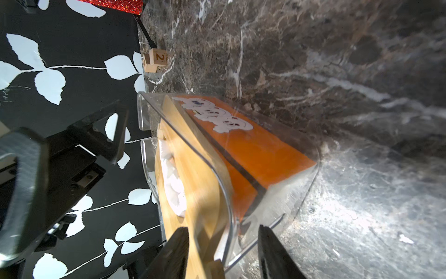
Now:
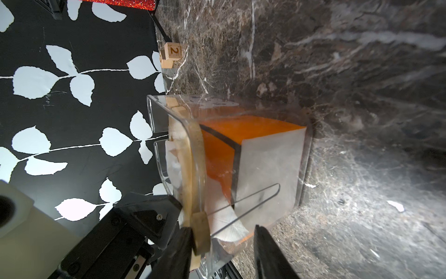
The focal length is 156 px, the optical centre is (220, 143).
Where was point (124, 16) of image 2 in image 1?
[103, 12]
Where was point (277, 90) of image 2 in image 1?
[261, 111]
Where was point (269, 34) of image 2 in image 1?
[256, 62]
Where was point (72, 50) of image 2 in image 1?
[40, 42]
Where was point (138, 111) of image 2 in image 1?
[115, 114]
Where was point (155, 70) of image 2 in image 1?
[136, 72]
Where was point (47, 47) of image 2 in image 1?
[8, 35]
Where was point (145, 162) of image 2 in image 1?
[121, 167]
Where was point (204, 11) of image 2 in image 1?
[193, 27]
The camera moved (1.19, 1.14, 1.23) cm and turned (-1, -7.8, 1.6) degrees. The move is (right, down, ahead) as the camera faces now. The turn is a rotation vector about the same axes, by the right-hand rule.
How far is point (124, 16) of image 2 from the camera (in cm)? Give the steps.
In image 1: (103, 12)
Lens distortion: small, but non-square pixels can throw off triangulation
Depth ≈ 52.2 cm
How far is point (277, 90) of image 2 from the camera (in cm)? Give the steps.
In image 1: (261, 111)
Lens distortion: small
Corrected for the turn = (261, 111) rotated by (1, 7.8, -1.6) degrees = (284, 105)
Shift in y = 105 − 90 = 15 px
Pixels from centre = 105 − 143 = -38 px
Depth = (focal length × move down − pixels from centre × move ahead) / shift = (156 × 1.14 − (-38) × 1.23) / 15 = (177.84 − (-46.74)) / 15 = 224.58 / 15 = 15.0 cm
